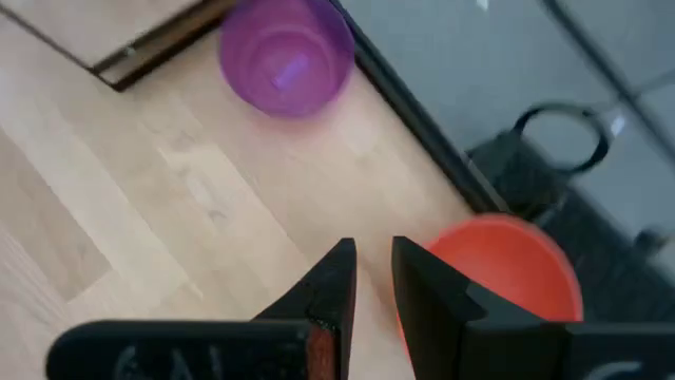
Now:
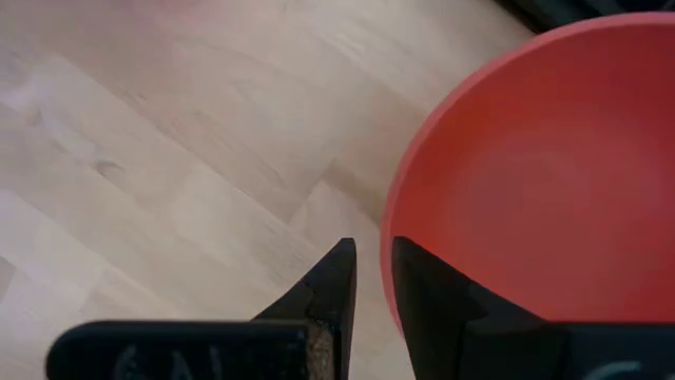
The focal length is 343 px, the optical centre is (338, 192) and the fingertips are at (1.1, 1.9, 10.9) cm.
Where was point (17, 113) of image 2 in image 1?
[170, 166]
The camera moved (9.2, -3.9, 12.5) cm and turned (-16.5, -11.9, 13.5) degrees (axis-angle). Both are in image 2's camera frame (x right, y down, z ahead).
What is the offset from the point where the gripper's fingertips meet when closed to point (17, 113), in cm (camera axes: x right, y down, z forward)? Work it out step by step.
Match in image 1: (170, 166)
Lens distortion: small
Corrected for the turn = (170, 166) rotated by (16.5, 11.9, -13.5) degrees = (233, 100)
Shift in x = 233 - 17 = 216 px
Pixels from centre = 233 - 338 = -105 px
Depth = (focal length · move right - pixels from centre · move ahead) / shift = (343 · 9.2 - (-105) · 12.5) / 216 = (3155.6 - (-1312.5)) / 216 = 4468.1 / 216 = 20.7 cm
Right of the camera ≈ -19.6 cm
Down from the camera ≈ -4.8 cm
From the fingertips = (right, down, depth) - fingertips = (-19.6, -4.8, 20.7) - (1.1, 1.9, 10.9) = (-20.7, -6.7, 9.8) cm
Between the fingers? no
